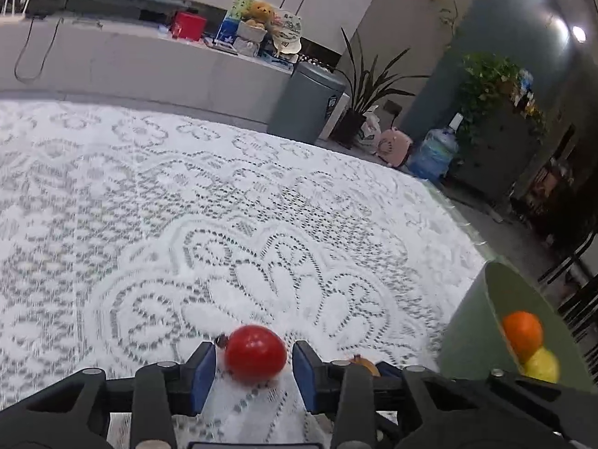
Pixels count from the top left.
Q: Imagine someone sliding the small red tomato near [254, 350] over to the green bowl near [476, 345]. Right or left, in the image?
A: right
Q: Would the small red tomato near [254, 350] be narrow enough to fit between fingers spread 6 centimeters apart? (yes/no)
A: yes
